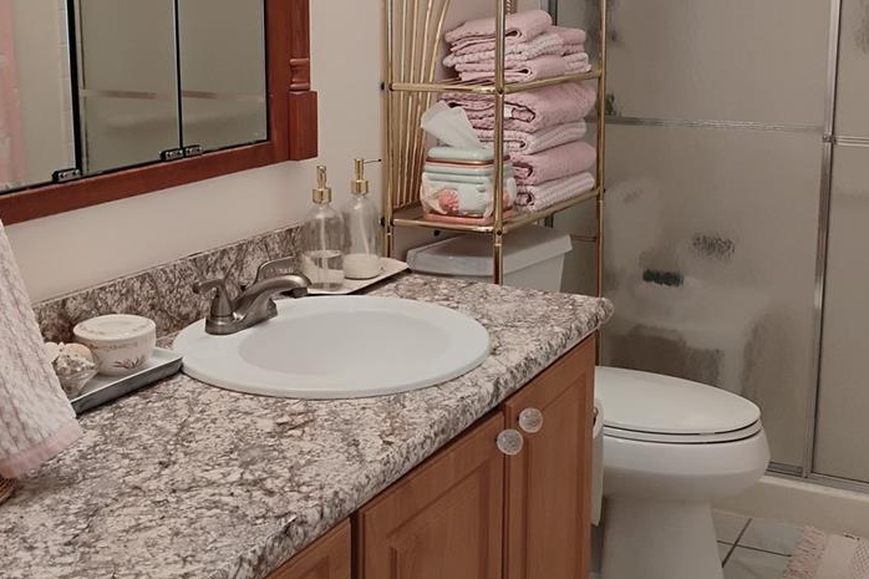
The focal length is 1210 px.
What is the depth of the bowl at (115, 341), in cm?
169.7
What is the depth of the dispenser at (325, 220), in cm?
214.9
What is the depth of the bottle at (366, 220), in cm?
220.6
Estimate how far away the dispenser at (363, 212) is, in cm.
220.6
